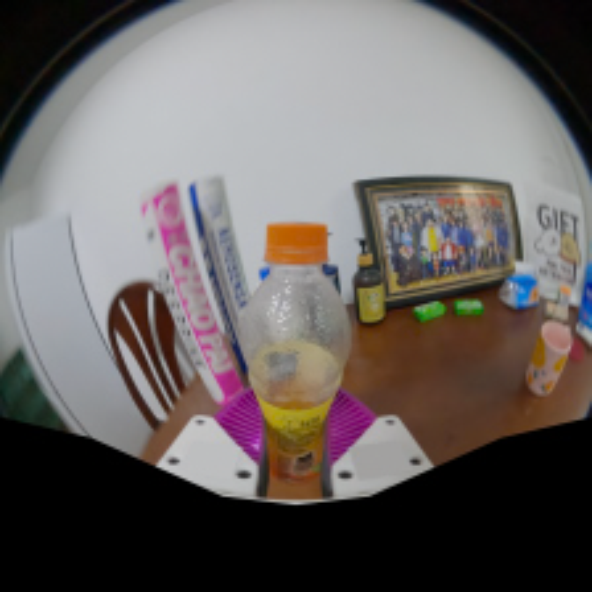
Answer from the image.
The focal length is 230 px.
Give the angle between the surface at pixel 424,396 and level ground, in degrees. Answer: 0
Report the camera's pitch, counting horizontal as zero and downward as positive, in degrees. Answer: 20
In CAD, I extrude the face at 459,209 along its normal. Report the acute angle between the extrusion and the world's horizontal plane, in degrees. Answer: 11
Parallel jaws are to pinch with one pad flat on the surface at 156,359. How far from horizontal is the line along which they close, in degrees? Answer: 8
